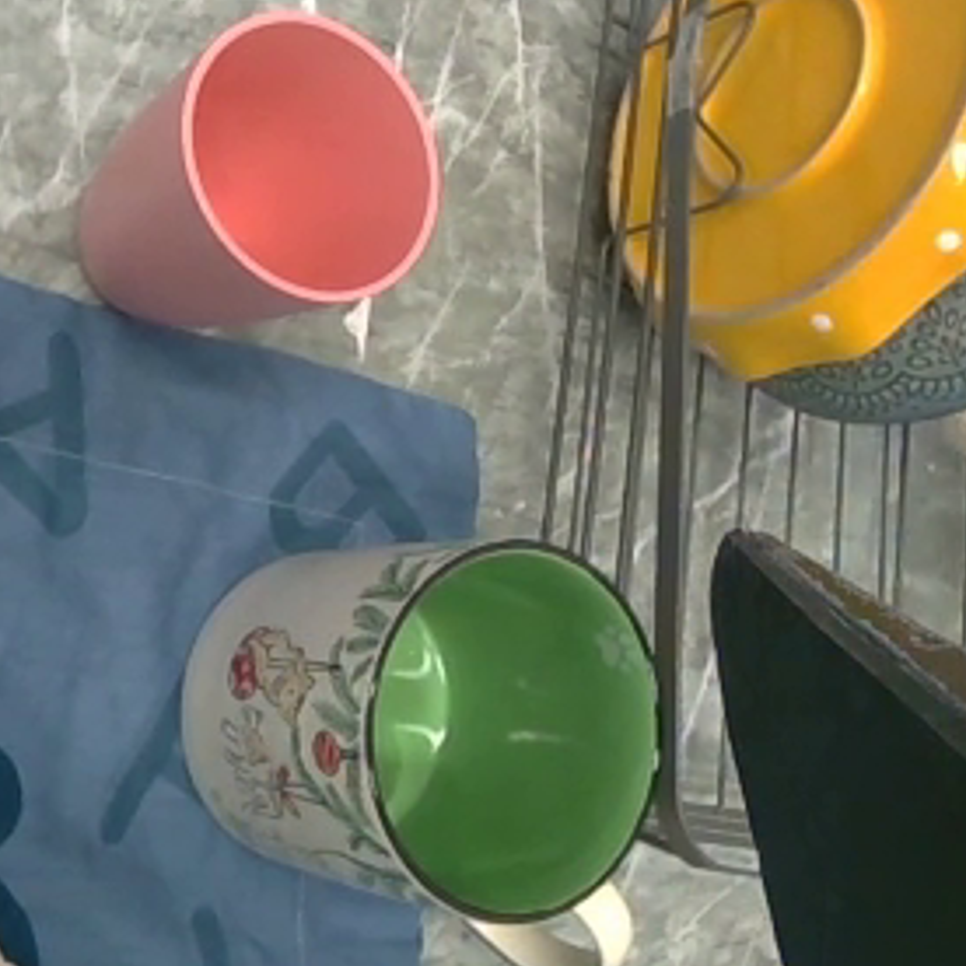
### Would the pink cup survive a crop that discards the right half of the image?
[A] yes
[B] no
A

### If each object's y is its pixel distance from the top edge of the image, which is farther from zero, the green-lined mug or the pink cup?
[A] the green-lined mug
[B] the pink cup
A

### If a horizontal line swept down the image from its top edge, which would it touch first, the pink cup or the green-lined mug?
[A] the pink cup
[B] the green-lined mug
A

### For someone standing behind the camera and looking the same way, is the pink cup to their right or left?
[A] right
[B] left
B

